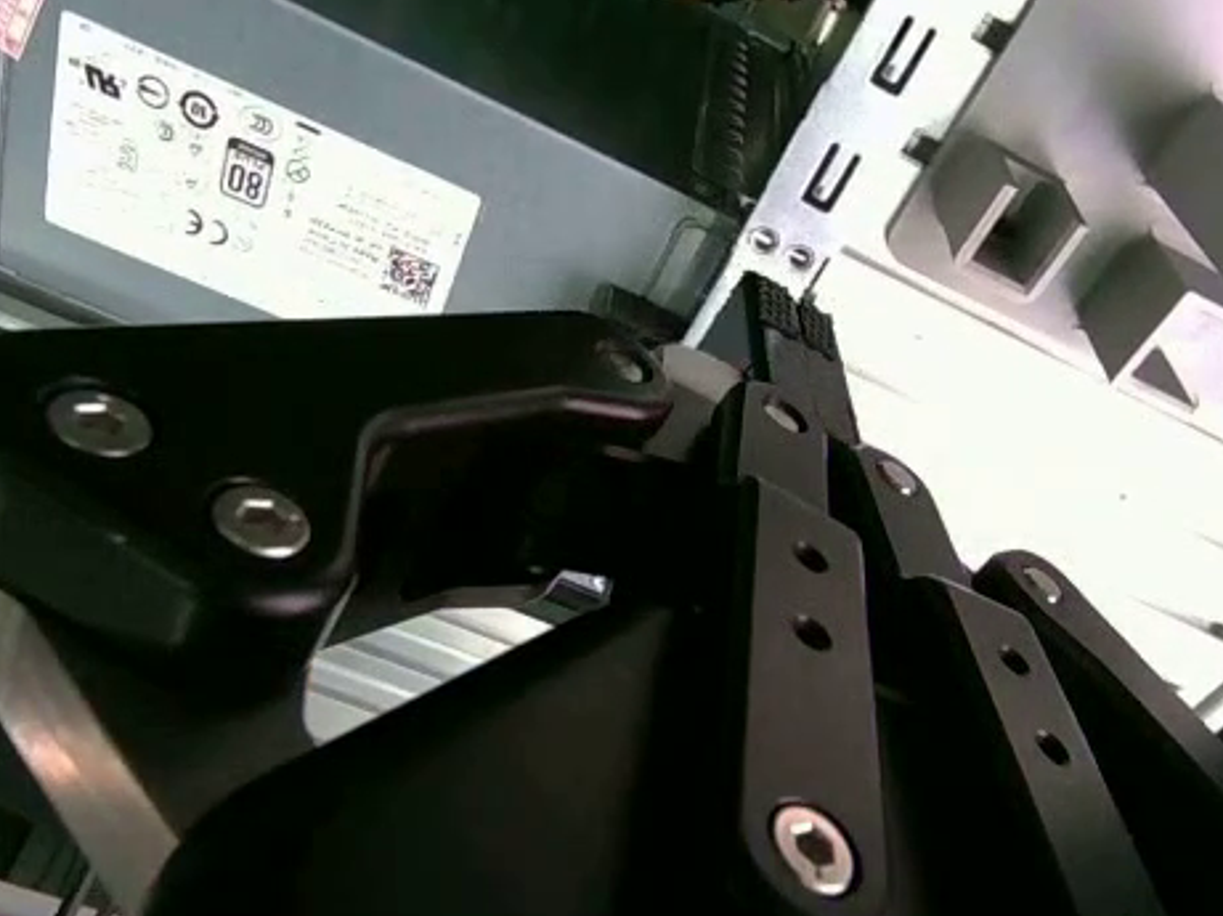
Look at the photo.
How big is the white rectangular label @ 179,171 along its longest side?
7.7 centimetres
